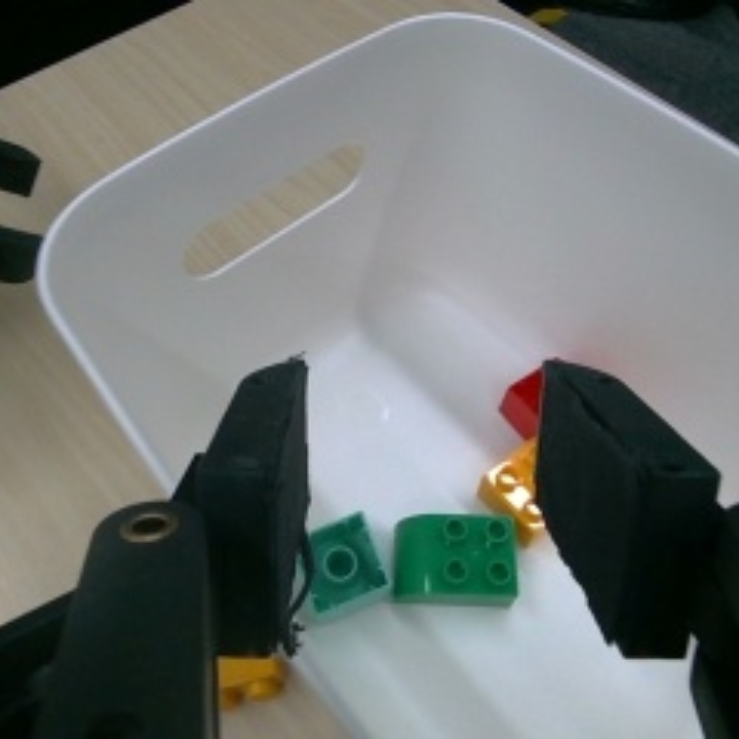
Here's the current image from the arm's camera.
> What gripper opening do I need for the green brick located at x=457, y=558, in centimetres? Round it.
5 centimetres
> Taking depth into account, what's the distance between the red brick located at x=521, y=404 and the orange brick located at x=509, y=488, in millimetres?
39 millimetres
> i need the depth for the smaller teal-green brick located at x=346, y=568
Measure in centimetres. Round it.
26 centimetres
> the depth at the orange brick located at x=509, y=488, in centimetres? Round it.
27 centimetres
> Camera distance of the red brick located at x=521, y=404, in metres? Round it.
0.29 metres
